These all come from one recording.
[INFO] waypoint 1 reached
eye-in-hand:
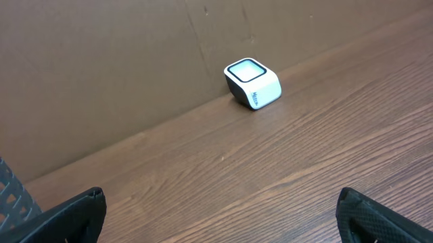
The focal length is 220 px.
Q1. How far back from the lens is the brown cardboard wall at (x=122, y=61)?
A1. approximately 21.7 inches

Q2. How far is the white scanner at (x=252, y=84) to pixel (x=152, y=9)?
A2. approximately 11.9 inches

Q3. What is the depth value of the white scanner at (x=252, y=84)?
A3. approximately 19.4 inches

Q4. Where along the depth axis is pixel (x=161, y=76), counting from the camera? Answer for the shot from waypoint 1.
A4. approximately 23.2 inches

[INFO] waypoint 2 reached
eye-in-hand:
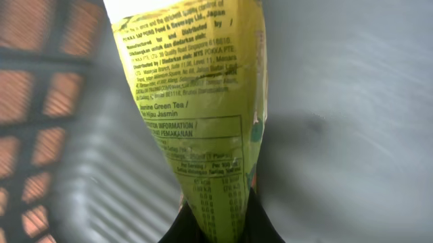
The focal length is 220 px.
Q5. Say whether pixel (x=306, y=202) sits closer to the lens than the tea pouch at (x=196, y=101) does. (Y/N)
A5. N

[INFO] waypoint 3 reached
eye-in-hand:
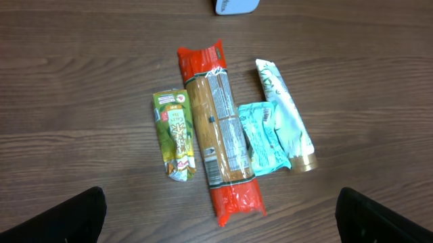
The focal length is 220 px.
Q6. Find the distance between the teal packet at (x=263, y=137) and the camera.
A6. approximately 14.8 inches

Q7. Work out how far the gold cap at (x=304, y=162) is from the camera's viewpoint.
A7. approximately 14.5 inches

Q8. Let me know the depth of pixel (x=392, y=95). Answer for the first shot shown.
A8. approximately 15.5 inches

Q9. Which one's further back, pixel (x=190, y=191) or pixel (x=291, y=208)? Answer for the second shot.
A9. pixel (x=291, y=208)

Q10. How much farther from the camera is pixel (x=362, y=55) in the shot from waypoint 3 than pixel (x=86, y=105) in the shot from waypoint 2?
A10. 14.5 inches

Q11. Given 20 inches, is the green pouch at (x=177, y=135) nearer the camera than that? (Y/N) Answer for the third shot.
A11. Y

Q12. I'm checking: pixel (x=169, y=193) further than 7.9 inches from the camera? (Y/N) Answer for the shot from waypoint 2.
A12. N

